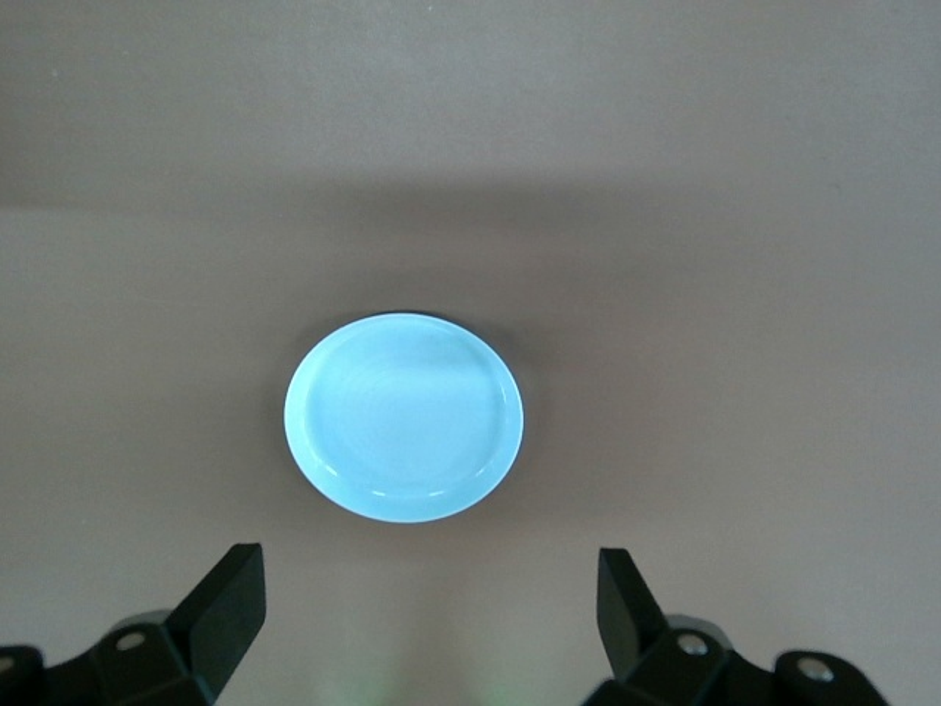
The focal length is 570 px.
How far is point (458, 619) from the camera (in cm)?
55.3
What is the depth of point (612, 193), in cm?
40.9
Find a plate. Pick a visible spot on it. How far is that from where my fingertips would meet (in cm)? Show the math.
Where the fingertips would meet: pixel (436, 562), depth ≈ 16.4 cm
Plate: pixel (403, 408), depth ≈ 46.2 cm
Forward = object depth − fingertip depth = 46.2 − 16.4 = 29.8 cm
Right of the fingertips ≈ -4.7 cm
Down from the fingertips ≈ -1.7 cm
Total distance = √(forward² + right² + down²) = √(29.8² + (-4.7)² + (-1.7)²) = 30.2 cm
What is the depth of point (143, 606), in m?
0.528
